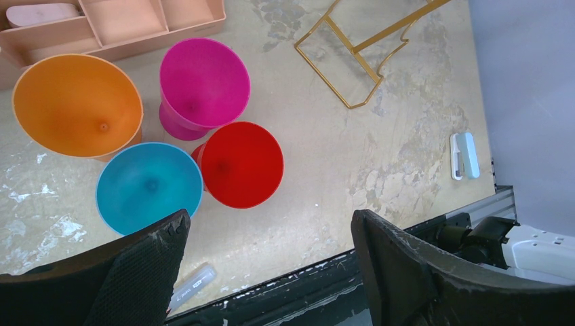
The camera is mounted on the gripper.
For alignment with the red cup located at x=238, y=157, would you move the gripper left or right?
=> left
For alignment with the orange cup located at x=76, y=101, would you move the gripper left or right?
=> left
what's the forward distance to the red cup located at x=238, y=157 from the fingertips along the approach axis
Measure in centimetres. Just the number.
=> 16.2
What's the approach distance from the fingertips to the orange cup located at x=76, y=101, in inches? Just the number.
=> 6.0
